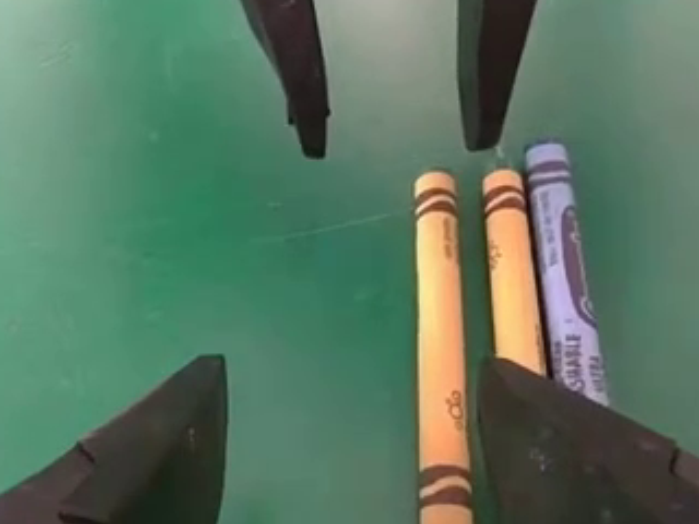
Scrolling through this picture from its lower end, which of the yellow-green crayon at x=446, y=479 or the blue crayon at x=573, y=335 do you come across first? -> the yellow-green crayon
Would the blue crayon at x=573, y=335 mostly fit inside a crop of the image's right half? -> yes
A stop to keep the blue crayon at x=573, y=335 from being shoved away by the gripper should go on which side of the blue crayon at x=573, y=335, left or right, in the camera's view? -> right
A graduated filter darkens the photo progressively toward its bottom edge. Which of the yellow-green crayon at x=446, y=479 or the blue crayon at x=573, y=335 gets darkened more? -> the yellow-green crayon
